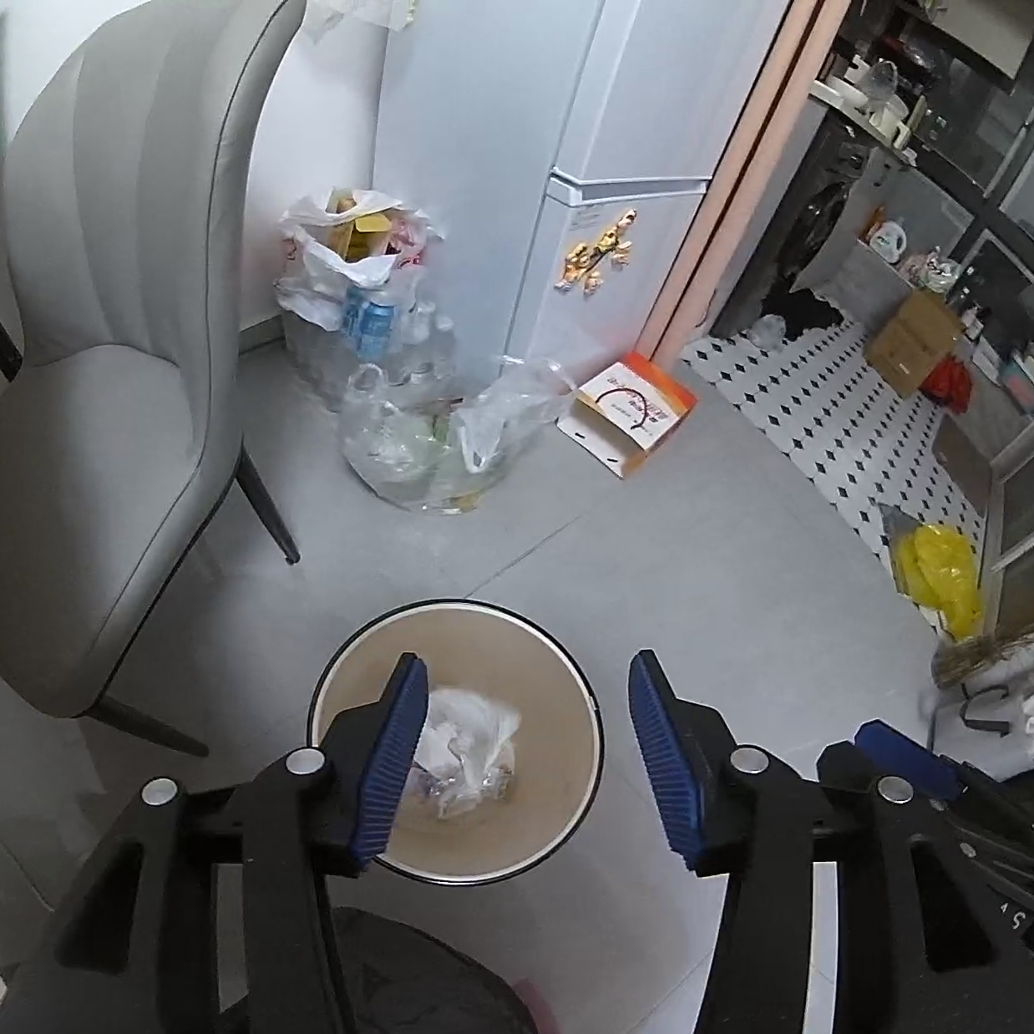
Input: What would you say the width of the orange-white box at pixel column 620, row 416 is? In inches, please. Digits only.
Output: 8.1
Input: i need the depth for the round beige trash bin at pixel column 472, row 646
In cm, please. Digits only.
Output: 50.1
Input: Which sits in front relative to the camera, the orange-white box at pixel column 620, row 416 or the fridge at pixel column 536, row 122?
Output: fridge
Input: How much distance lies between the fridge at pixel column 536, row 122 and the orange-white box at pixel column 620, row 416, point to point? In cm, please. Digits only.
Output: 62.4
